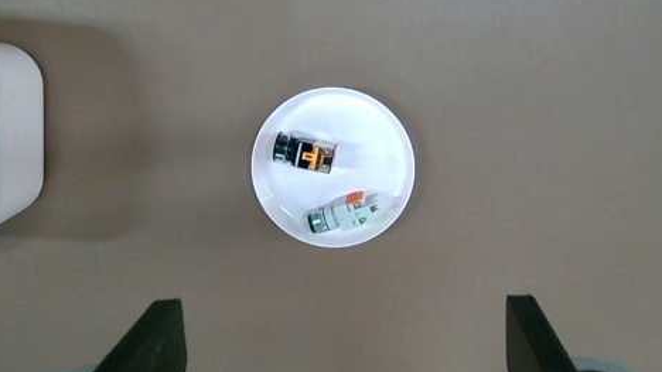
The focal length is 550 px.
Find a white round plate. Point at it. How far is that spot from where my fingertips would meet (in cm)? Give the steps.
Where the fingertips would meet: at (344, 307), depth ≈ 16.4 cm
White round plate: at (372, 159), depth ≈ 63.3 cm
Forward = object depth - fingertip depth = 63.3 - 16.4 = 46.9 cm
Right of the fingertips ≈ 0.1 cm
Down from the fingertips ≈ -0.1 cm
Total distance = sqrt(forward^2 + right^2 + down^2) = sqrt(46.9^2 + 0.1^2 + (-0.1)^2) = 46.9 cm
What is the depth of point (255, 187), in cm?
62.4
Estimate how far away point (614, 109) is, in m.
0.62
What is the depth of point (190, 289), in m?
0.66
